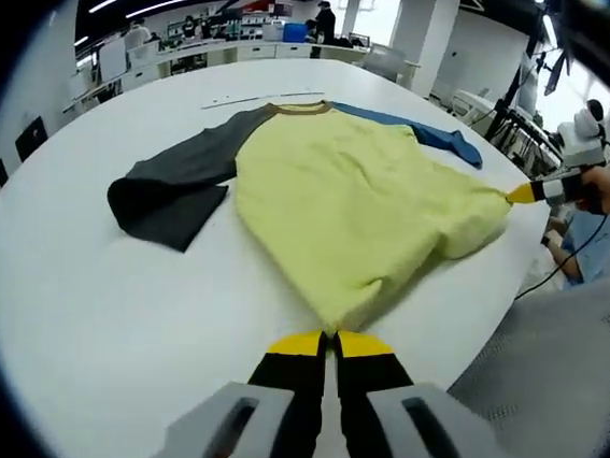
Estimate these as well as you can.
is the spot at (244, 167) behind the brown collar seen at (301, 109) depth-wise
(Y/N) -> N
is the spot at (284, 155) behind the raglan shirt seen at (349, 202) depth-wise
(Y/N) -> Y
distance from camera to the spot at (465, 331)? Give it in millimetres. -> ~151 mm
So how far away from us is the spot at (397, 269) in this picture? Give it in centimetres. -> ~15.8 cm
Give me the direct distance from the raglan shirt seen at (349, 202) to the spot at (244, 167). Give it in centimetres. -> ~13.1 cm
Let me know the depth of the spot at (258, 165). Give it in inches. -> ~10.4 in
